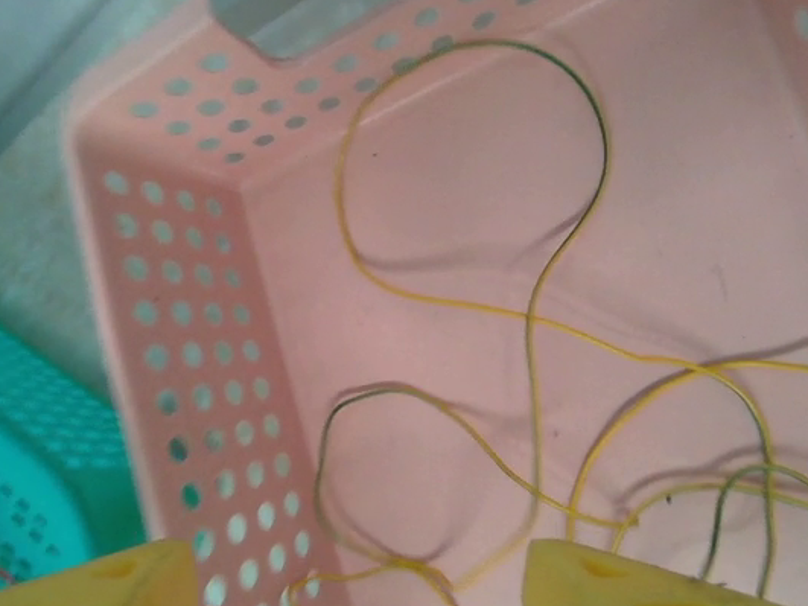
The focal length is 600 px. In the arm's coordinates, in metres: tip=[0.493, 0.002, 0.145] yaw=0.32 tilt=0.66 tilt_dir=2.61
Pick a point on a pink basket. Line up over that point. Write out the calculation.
Pink basket: pixel (174, 322)
Spot straight below the gripper: (523, 456)
Offset right in the image ≈ -0.103 m
Offset up in the image ≈ 0.047 m
Image right, in the arm's axes = (cos(yaw), sin(yaw)) = (cos(0.32), sin(0.32)) = (0.949, 0.315)
Image up, in the arm's axes = (-sin(yaw), cos(yaw)) = (-0.315, 0.949)
Move = offset right × image right + offset up × image up = -0.103 × (0.949, 0.315) + 0.047 × (-0.315, 0.949) = (-0.113, 0.012) m
Goal = tip + move = (0.493, 0.002) + (-0.113, 0.012) = (0.380, 0.014) m
Length of the move = √((-0.113)² + 0.012²) = 0.114 m
Lined up before moving (within 0.02 m)? 0.114 ≥ 0.02, so no
